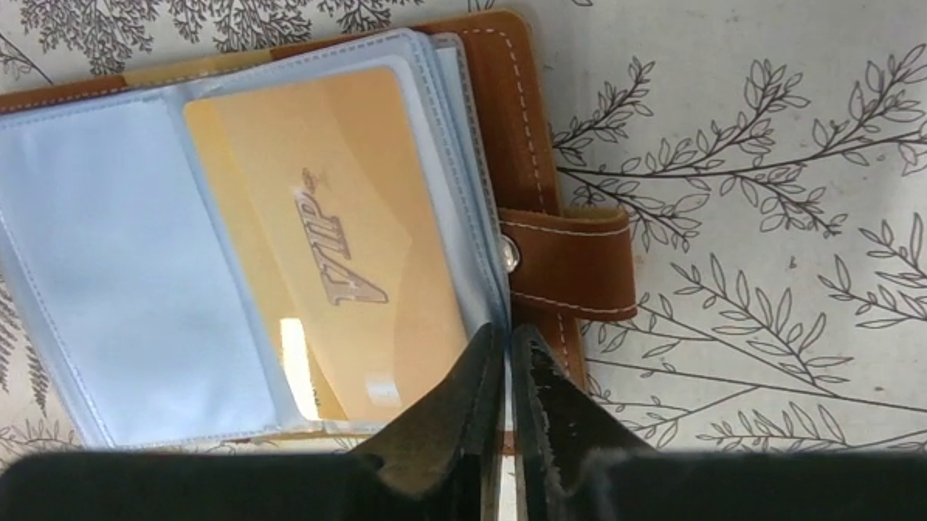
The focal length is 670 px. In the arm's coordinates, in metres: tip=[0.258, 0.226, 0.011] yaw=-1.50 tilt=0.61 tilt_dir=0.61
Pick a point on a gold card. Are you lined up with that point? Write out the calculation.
Gold card: pixel (301, 143)
Spot straight below the gripper: (520, 322)
Offset right in the picture: about -0.041 m
Offset up in the picture: about 0.043 m
Picture right, in the arm's axes = (cos(yaw), sin(yaw)) = (cos(-1.50), sin(-1.50)) = (0.071, -0.997)
Picture up, in the arm's axes = (-sin(yaw), cos(yaw)) = (0.997, 0.071)
Move = offset right * picture right + offset up * picture up = -0.041 * (0.071, -0.997) + 0.043 * (0.997, 0.071) = (0.040, 0.044) m
Target = tip + move = (0.258, 0.226) + (0.040, 0.044) = (0.298, 0.270) m
Distance to move = sqrt(0.040^2 + 0.044^2) = 0.059 m
Lined up (within 0.02 m)? 0.059 >= 0.02, so no
